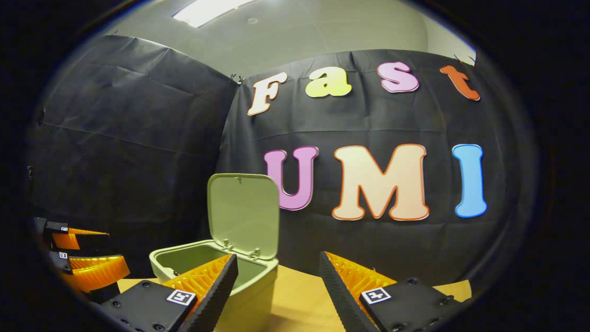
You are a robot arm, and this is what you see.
Which one's further back, point (231, 229) or point (285, 293)?
Answer: point (285, 293)
I want the one farther from the camera, point (367, 141) or point (335, 71).
Answer: point (335, 71)
Looking at this photo, is point (184, 147) or point (278, 83) farther from where the picture was taken?
Answer: point (278, 83)
Please determine how far apart point (175, 105) and point (367, 141) are.
Answer: roughly 40.3 inches
At what distance from the camera does point (175, 105) appear?
Answer: roughly 28.8 inches
Can you measure point (184, 147) to point (285, 293)?
Answer: roughly 38.1 inches
